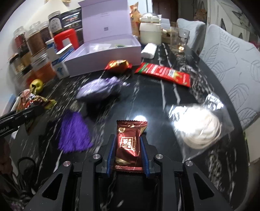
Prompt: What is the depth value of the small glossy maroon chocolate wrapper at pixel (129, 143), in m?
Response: Roughly 0.112 m from the viewpoint.

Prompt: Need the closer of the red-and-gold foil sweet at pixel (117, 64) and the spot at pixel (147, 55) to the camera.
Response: I'd say the red-and-gold foil sweet at pixel (117, 64).

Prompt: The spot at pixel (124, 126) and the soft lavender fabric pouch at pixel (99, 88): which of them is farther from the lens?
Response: The soft lavender fabric pouch at pixel (99, 88).

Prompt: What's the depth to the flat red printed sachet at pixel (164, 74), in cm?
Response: The flat red printed sachet at pixel (164, 74) sits about 20.9 cm away.

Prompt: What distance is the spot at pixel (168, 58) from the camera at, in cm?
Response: I'd say 29.1 cm.

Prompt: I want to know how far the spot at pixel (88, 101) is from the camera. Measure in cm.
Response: I'd say 15.3 cm.

